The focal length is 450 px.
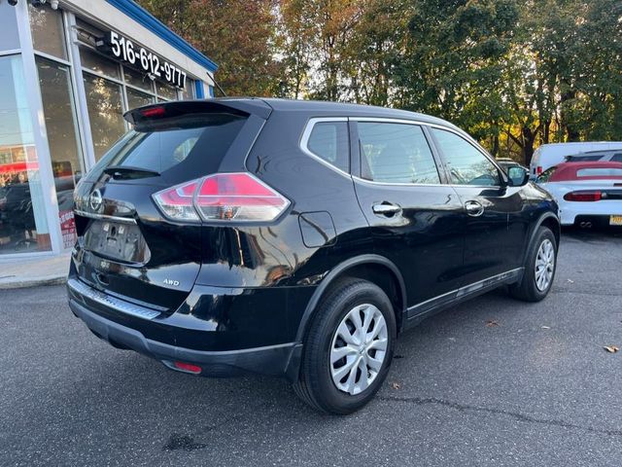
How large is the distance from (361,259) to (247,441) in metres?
1.16

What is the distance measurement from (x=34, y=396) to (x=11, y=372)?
56cm

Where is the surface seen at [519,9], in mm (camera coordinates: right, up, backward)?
(7552, 8115, -16188)

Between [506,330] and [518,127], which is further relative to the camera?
[518,127]

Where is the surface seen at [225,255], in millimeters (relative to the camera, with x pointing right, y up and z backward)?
(-393, -101, -2066)

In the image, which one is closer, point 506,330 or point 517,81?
point 506,330

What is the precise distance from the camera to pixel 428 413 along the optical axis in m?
2.61

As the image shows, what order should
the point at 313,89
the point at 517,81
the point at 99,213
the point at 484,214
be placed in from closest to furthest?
the point at 99,213
the point at 484,214
the point at 517,81
the point at 313,89

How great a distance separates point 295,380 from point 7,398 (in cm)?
201

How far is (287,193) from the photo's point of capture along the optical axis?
7.24 ft

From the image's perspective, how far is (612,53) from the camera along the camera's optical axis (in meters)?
16.8

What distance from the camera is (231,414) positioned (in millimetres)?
2654

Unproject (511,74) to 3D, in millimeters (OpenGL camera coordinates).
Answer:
(7824, 6195, -17422)

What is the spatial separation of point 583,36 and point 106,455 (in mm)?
20056

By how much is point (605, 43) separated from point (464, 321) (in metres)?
17.5

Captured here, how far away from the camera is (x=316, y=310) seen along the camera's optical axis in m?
2.36

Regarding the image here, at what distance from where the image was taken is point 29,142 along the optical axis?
7309mm

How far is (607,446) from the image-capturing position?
2.27m

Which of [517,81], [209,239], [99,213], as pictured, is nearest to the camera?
[209,239]

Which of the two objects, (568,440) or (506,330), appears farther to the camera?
(506,330)

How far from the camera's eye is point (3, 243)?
7.48m

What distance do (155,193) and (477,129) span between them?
1915 cm

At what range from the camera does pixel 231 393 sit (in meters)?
2.90
